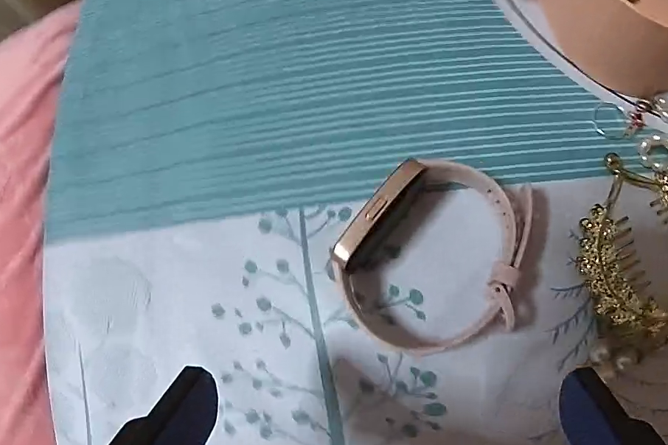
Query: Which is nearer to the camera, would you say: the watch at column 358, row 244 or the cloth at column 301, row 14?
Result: watch
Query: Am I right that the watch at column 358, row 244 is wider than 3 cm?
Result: Yes
